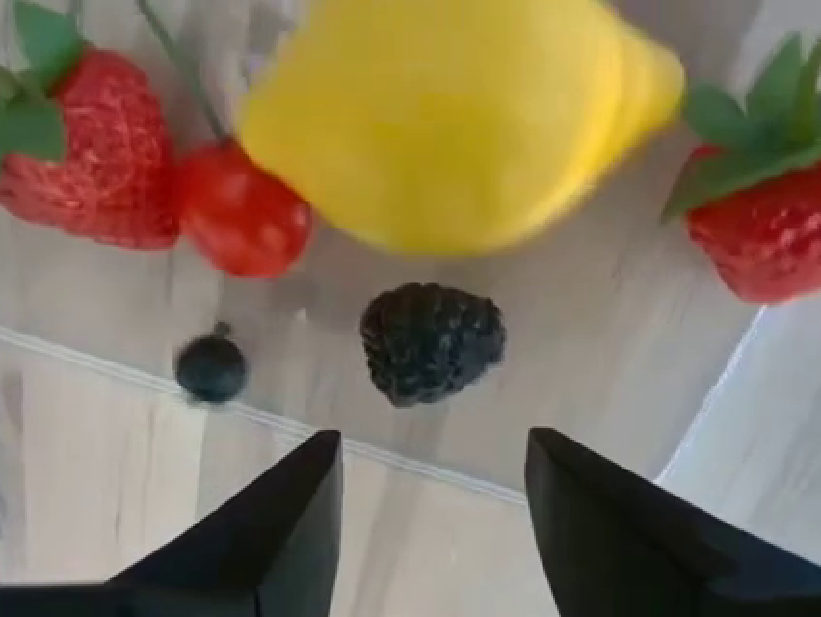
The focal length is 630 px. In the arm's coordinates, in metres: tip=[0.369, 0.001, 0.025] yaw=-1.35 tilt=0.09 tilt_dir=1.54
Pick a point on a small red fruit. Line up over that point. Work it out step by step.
Small red fruit: at (247, 209)
Going straight down, the gripper lands at: (444, 406)
Error right in the picture ≈ -0.037 m
Error up in the picture ≈ 0.040 m
Picture right, in the arm's axes = (cos(yaw), sin(yaw)) = (cos(-1.35), sin(-1.35)) = (0.219, -0.976)
Picture up, in the arm's axes = (-sin(yaw), cos(yaw)) = (0.976, 0.219)
Move = error right · picture right + error up · picture up = -0.037 · (0.219, -0.976) + 0.040 · (0.976, 0.219) = (0.031, 0.045) m
New position = tip + move = (0.369, 0.001) + (0.031, 0.045) = (0.400, 0.046) m
Distance to move = √(0.031² + 0.045²) = 0.055 m
Lined up before moving (within 0.02 m)? 0.055 ≥ 0.02, so no
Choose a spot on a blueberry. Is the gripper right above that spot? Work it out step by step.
Blueberry: at (212, 367)
Going straight down, the gripper lands at: (444, 406)
Error right in the picture ≈ -0.052 m
Error up in the picture ≈ 0.004 m
Picture right, in the arm's axes = (cos(yaw), sin(yaw)) = (cos(-1.35), sin(-1.35)) = (0.219, -0.976)
Picture up, in the arm's axes = (-sin(yaw), cos(yaw)) = (0.976, 0.219)
Move = error right · picture right + error up · picture up = -0.052 · (0.219, -0.976) + 0.004 · (0.976, 0.219) = (-0.007, 0.052) m
New position = tip + move = (0.369, 0.001) + (-0.007, 0.052) = (0.362, 0.053) m
Distance to move = √((-0.007)² + 0.052²) = 0.052 m
Lined up (within 0.02 m)? 0.052 ≥ 0.02, so no
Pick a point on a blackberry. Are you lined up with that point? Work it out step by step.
Blackberry: at (430, 342)
Going straight down, the gripper lands at: (444, 406)
Error right in the picture ≈ -0.004 m
Error up in the picture ≈ 0.015 m
Picture right, in the arm's axes = (cos(yaw), sin(yaw)) = (cos(-1.35), sin(-1.35)) = (0.219, -0.976)
Picture up, in the arm's axes = (-sin(yaw), cos(yaw)) = (0.976, 0.219)
Move = error right · picture right + error up · picture up = -0.004 · (0.219, -0.976) + 0.015 · (0.976, 0.219) = (0.014, 0.007) m
New position = tip + move = (0.369, 0.001) + (0.014, 0.007) = (0.383, 0.008) m
Distance to move = √(0.014² + 0.007²) = 0.016 m
Lined up (within 0.02 m)? 0.016 < 0.02, so yes
